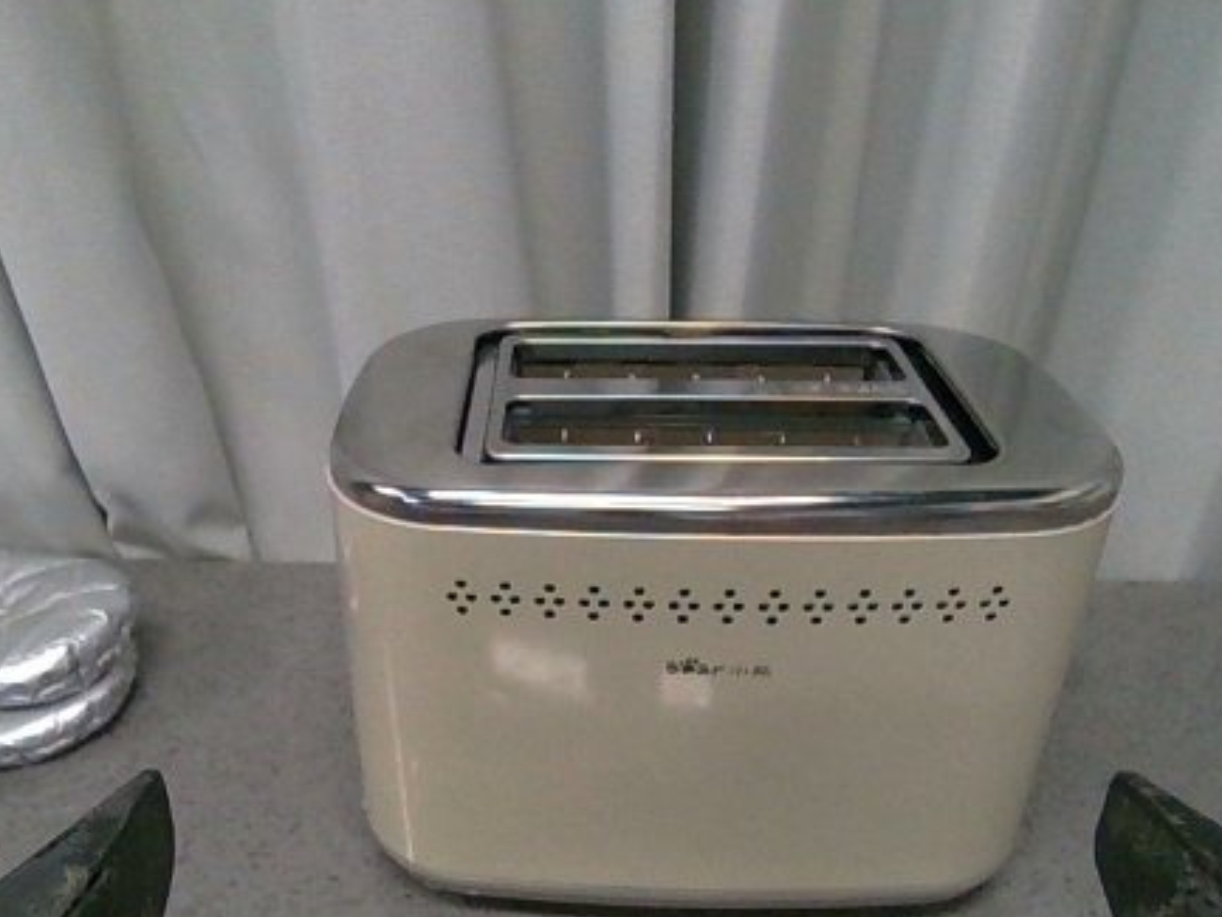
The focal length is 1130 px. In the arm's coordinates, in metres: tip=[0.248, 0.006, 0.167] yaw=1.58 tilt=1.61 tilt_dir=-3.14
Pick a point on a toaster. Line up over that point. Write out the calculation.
Toaster: pixel (718, 675)
Spot straight below the gripper: below the picture
Gap right in the picture ≈ 0.050 m
Gap up in the picture ≈ 0.213 m
Picture right, in the arm's axes = (cos(yaw), sin(yaw)) = (cos(1.58), sin(1.58)) = (-0.009, 1.000)
Picture up, in the arm's axes = (-sin(yaw), cos(yaw)) = (-1.000, -0.009)
Move = gap right * picture right + gap up * picture up = 0.050 * (-0.009, 1.000) + 0.213 * (-1.000, -0.009) = (-0.213, 0.048) m
Target = tip + move = (0.248, 0.006) + (-0.213, 0.048) = (0.035, 0.054) m
Length of the move = sqrt((-0.213)^2 + 0.048^2) = 0.218 m
Already lined up (within 0.02 m)? 0.218 >= 0.02, so no
